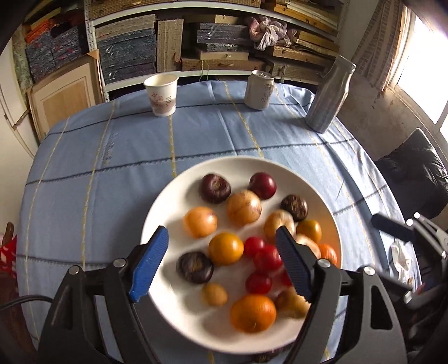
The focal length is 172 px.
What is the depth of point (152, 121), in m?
0.34
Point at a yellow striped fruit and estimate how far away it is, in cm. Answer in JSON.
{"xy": [243, 207], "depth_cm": 19.6}
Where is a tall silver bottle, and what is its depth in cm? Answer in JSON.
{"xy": [329, 95], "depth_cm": 30.2}
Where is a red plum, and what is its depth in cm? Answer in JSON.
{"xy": [262, 185], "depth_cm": 22.0}
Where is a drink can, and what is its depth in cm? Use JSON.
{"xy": [259, 89], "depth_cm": 34.6}
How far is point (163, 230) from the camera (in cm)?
10.9
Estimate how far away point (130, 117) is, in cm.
34.1
